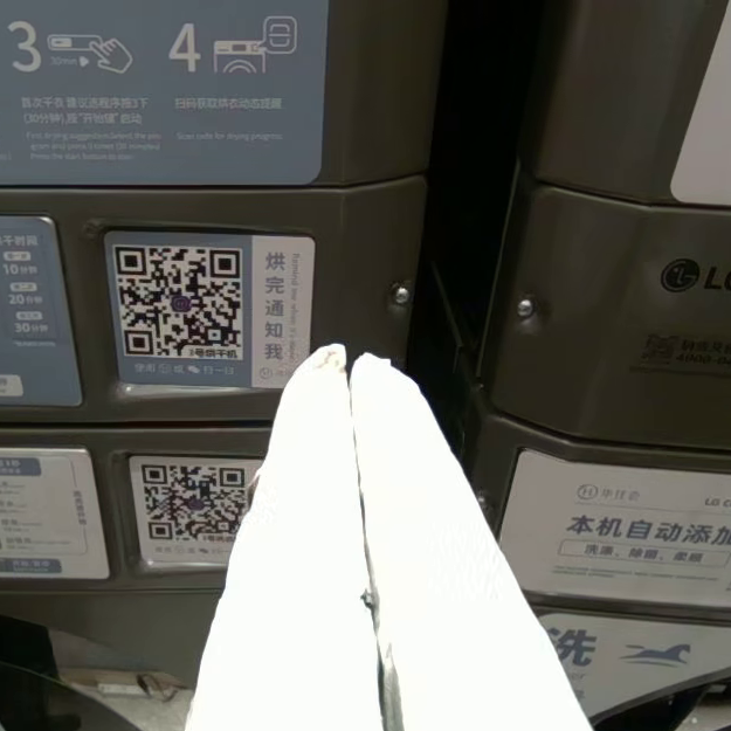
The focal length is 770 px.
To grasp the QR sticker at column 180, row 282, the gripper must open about 6.2 centimetres.
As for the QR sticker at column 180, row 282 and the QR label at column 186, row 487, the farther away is the QR label.
